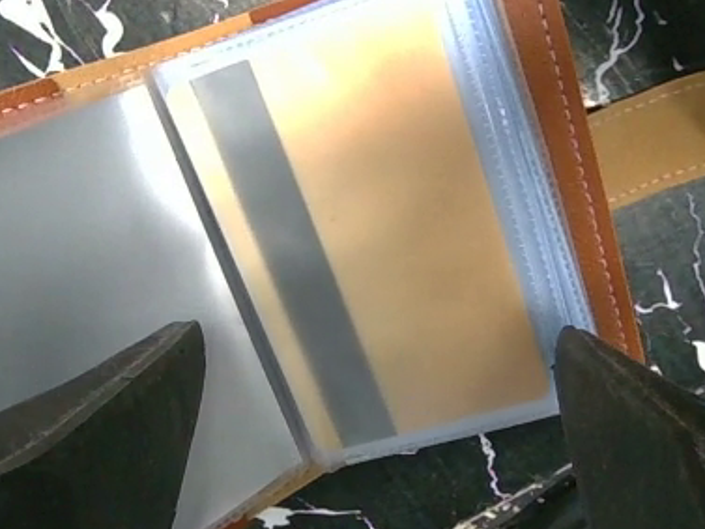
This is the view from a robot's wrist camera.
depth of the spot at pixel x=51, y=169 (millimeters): 138
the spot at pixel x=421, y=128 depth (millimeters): 137
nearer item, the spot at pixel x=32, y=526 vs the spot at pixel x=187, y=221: spot at pixel x=32, y=526
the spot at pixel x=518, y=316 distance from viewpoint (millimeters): 148
